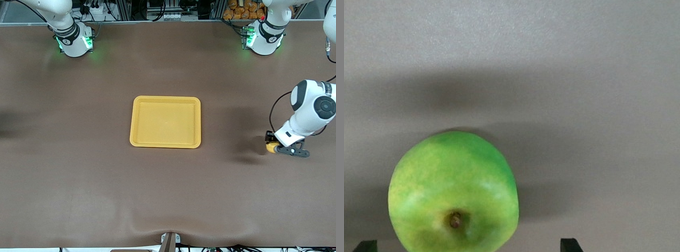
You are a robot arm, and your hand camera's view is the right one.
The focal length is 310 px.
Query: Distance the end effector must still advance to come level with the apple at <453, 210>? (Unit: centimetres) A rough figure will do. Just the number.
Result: 1
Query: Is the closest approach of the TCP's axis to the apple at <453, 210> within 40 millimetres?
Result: Yes.
